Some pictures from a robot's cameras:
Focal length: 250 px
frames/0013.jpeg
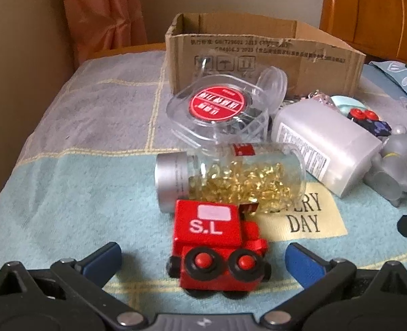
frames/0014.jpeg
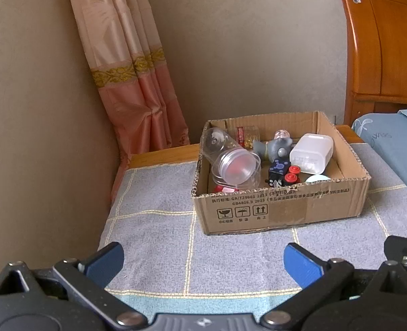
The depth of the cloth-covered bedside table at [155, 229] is 0.384 m.
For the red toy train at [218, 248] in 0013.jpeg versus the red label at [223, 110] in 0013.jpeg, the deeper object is the red label.
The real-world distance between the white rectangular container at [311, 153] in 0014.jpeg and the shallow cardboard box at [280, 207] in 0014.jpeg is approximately 0.120 m.
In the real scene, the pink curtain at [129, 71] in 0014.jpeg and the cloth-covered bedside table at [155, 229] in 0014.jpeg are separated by 0.492 m, point to point.
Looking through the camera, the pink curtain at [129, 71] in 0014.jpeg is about 0.670 m away.
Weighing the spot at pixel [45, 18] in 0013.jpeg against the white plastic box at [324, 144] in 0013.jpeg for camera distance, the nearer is the white plastic box at [324, 144] in 0013.jpeg.
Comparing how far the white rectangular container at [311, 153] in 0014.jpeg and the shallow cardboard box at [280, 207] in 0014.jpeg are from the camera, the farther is the white rectangular container.
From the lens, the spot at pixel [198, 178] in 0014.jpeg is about 0.362 m away.
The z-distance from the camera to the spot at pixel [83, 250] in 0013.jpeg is 0.144 m.
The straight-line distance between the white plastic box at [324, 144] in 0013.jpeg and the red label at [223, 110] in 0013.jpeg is 0.081 m.
